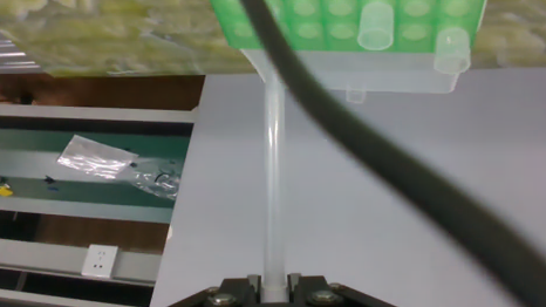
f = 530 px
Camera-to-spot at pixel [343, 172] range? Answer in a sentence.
In this image, the depth of the spot at pixel [343, 172] is roughly 0.648 m.

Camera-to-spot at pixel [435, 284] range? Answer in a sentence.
The camera is separated from the spot at pixel [435, 284] by 0.574 m.

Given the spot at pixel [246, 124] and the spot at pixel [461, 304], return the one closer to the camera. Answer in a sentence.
Of the two, the spot at pixel [246, 124] and the spot at pixel [461, 304], the one nearest the camera is the spot at pixel [461, 304].

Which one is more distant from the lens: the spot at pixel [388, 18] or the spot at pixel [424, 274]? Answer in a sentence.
In this photo, of the spot at pixel [388, 18] and the spot at pixel [424, 274], the more distant one is the spot at pixel [424, 274].

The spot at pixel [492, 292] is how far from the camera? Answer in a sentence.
From the viewpoint of this photo, the spot at pixel [492, 292] is 0.557 m away.

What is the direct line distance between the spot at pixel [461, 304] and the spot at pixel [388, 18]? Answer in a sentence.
Taking depth into account, the spot at pixel [461, 304] and the spot at pixel [388, 18] are 0.425 m apart.

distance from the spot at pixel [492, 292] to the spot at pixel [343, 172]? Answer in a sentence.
The segment joining the spot at pixel [492, 292] and the spot at pixel [343, 172] has a length of 0.209 m.

